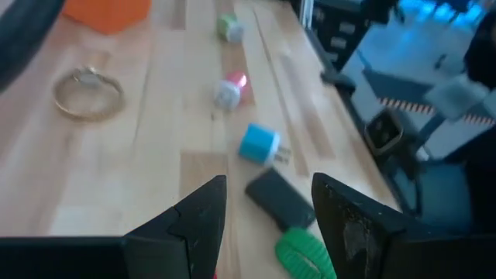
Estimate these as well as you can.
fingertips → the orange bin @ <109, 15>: 314 millimeters
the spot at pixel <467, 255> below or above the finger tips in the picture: below
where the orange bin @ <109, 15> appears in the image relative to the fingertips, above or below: above
